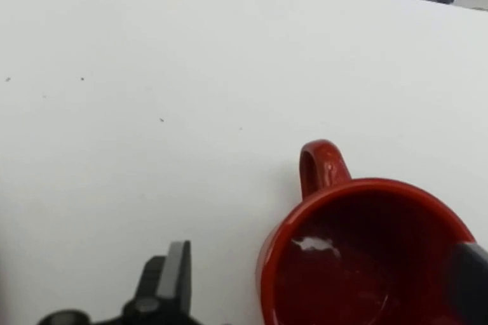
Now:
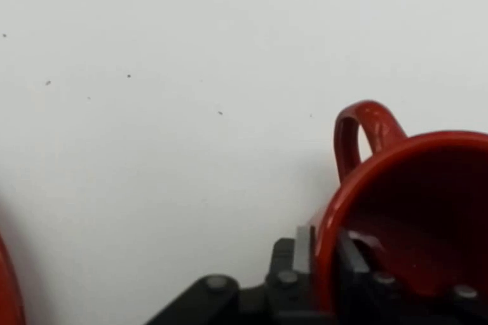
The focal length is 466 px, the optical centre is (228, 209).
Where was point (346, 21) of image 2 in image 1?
[282, 48]
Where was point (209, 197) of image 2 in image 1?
[146, 197]
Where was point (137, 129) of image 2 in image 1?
[87, 131]
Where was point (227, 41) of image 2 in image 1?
[174, 56]
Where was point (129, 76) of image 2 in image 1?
[83, 81]
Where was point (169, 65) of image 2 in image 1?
[120, 73]
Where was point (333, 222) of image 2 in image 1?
moved
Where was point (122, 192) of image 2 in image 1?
[70, 186]
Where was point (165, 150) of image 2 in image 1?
[110, 151]
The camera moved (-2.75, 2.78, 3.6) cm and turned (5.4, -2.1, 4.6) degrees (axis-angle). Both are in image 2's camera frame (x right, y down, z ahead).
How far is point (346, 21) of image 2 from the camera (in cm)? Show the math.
Same point in image 1: (282, 48)
Lens distortion: small
Without the rotation = (282, 48) rotated by (-5.4, 2.1, -4.6) degrees = (287, 91)
Disparity in y = 91 − 21 = 70 px
Pixels from centre = 91 − 209 = -118 px
Depth = (focal length × move down − pixels from centre × move ahead) / disparity = (466 × 2.78 − (-118) × 3.6) / 70 = (1295.48 − (-424.8)) / 70 = 1720.28 / 70 = 24.6 cm
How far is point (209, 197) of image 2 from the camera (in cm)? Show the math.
Same point in image 1: (146, 197)
Lens distortion: small
Without the rotation = (146, 197) rotated by (-5.4, 2.1, -4.6) degrees = (164, 247)
Disparity in y = 247 − 197 = 50 px
Pixels from centre = 247 − 209 = 38 px
Depth = (focal length × move down − pixels from centre × move ahead) / disparity = (466 × 2.78 − 38 × 3.6) / 50 = (1295.48 − 136.8) / 50 = 1158.68 / 50 = 23.2 cm
